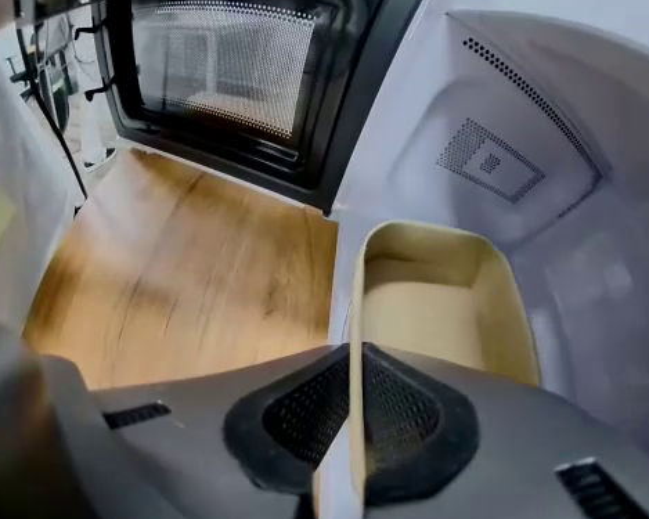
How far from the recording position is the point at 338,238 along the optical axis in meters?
0.226

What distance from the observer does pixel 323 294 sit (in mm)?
201

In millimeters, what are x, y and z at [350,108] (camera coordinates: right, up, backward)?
(17, 115, -137)

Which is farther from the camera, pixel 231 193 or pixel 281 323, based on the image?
pixel 231 193

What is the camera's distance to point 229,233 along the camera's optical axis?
0.209 m

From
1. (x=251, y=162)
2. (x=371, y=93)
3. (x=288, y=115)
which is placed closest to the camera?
(x=371, y=93)

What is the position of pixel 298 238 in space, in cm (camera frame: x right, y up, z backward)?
(-2.8, 2.2, -22.2)

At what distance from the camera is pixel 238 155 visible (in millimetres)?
205

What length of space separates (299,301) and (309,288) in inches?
0.60

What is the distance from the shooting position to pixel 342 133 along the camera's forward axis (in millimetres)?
158

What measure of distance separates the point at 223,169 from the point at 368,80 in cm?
18.1

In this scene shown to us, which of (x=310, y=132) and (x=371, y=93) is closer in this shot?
(x=371, y=93)

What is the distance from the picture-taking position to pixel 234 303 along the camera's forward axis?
0.181 m

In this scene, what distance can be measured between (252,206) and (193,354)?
156 mm

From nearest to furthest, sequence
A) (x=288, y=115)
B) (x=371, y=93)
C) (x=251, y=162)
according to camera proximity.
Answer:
1. (x=371, y=93)
2. (x=288, y=115)
3. (x=251, y=162)

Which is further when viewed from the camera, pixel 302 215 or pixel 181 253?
pixel 302 215

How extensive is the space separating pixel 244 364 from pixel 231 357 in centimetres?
1.1

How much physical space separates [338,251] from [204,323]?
5.59 inches

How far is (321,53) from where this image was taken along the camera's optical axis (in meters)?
0.113

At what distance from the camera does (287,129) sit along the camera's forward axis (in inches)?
7.11

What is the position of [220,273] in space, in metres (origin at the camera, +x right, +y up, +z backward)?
(-0.096, -0.013, -0.190)

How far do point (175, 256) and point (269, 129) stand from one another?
0.152m

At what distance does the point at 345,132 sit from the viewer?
0.510 ft
